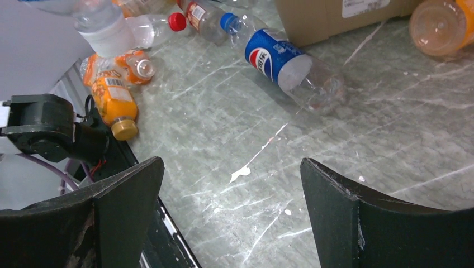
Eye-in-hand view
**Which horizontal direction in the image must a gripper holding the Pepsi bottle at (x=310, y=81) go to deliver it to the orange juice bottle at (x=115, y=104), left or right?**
left

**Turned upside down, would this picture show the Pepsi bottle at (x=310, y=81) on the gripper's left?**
yes

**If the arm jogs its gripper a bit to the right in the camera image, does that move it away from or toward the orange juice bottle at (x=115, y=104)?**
away from

